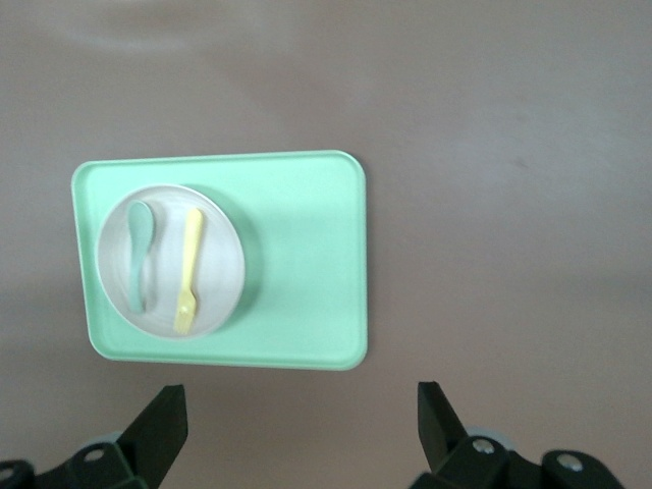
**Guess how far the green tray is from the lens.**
approximately 47.6 centimeters

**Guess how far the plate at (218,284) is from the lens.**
approximately 50.1 centimeters

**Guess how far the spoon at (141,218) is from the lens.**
approximately 49.6 centimeters

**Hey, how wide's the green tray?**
approximately 26.8 centimeters

